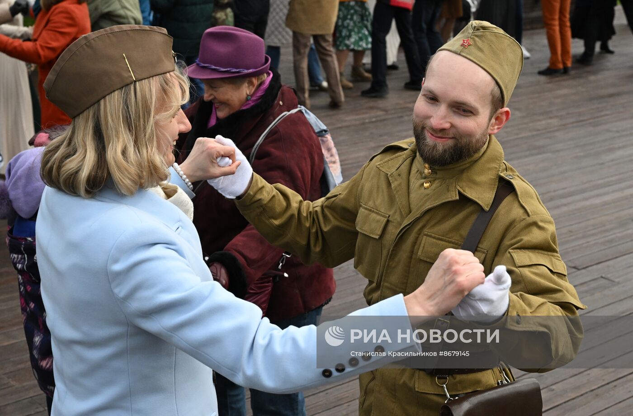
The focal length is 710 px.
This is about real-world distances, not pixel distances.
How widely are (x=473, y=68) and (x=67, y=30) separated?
352cm

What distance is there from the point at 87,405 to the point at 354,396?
6.63 ft

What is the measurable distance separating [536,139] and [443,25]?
327 centimetres

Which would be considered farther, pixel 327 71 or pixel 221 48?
pixel 327 71

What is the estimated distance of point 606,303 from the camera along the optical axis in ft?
13.6

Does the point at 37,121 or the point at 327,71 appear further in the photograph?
the point at 327,71

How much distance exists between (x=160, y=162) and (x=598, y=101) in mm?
7935

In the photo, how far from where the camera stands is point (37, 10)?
16.2 ft

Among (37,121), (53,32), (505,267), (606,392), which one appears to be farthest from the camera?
(37,121)

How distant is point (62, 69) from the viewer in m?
1.45

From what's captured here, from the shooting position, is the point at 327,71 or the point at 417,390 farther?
the point at 327,71

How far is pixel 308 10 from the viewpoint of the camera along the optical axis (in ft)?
23.7

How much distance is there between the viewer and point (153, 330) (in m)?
1.42

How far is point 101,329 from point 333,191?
0.90 meters

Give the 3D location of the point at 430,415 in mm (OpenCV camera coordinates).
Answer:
(299, 544, 1858)

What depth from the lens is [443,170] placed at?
6.07 feet

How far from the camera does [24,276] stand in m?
2.47

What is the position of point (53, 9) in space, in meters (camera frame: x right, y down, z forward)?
(-1.70, -1.29, 4.59)

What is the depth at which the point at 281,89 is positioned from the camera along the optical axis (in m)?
2.81

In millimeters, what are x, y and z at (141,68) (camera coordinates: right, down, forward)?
(-367, -292, 1486)

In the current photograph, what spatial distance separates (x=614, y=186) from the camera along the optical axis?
5945 mm

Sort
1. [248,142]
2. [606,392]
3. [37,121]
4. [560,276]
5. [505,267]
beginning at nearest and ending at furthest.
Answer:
1. [505,267]
2. [560,276]
3. [248,142]
4. [606,392]
5. [37,121]

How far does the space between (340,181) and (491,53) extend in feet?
4.05
